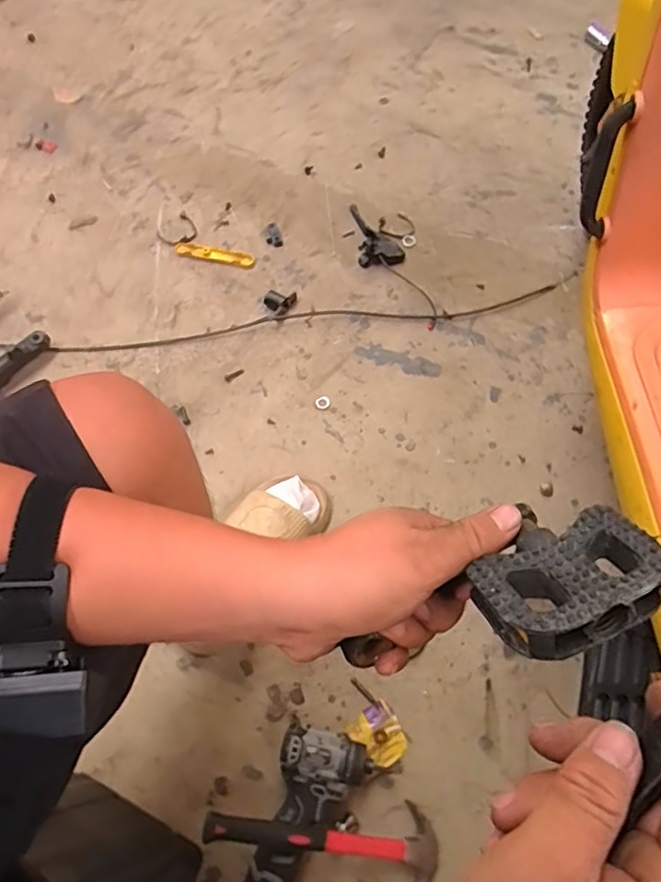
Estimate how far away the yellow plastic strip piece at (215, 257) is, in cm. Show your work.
Edges: (175, 247), (255, 264)
Real size ≈ 15.6 cm
Size in the image = √((255 − 175)² + (264 − 247)²) = 82 px
Focal length ≈ 580 px
Distance = focal length × real size / size in the image = 580 × 15.6 / 82 = 110.3 cm
